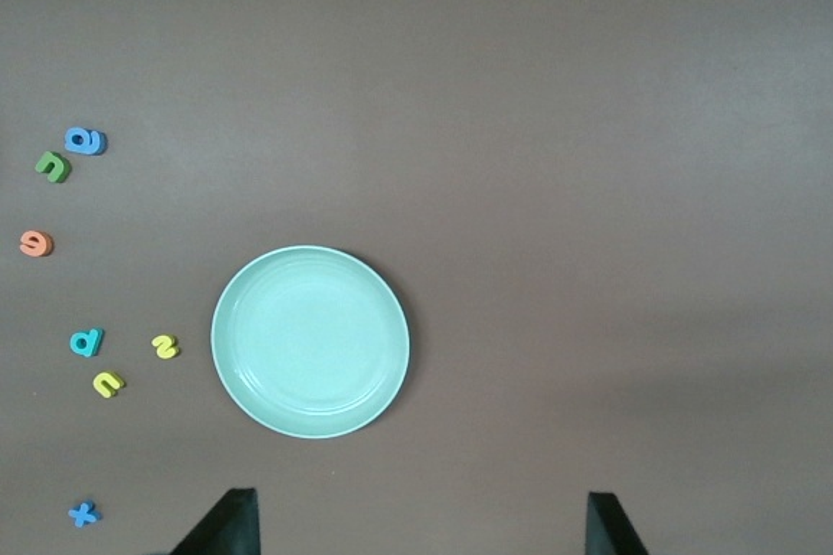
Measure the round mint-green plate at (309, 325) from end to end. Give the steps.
True size ≈ 19.8 cm
Edges: (212, 342), (408, 342)
Apparent size = 408 − 212 = 196 px
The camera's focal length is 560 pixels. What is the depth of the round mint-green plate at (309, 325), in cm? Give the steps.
Distance = focal length × true size ÷ apparent size = 560 × 19.8 ÷ 196 = 56.6 cm
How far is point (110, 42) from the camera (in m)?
0.533
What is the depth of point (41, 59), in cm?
53.5
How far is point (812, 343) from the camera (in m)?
0.586
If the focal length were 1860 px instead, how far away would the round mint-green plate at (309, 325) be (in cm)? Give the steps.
Distance = focal length × true size ÷ apparent size = 1860 × 19.8 ÷ 196 = 187.9 cm
